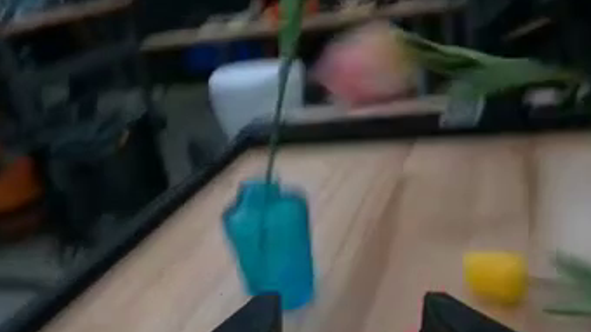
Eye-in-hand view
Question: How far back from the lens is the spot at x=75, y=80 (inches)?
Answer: 146.9 in

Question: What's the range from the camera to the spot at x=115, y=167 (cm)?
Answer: 240.7 cm

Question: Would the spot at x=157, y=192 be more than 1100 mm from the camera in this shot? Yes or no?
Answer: Yes

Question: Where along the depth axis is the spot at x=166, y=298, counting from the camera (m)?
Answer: 0.486 m

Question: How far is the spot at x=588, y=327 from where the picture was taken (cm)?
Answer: 35.2 cm

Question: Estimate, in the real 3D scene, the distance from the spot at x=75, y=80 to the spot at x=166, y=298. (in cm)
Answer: 355.8 cm

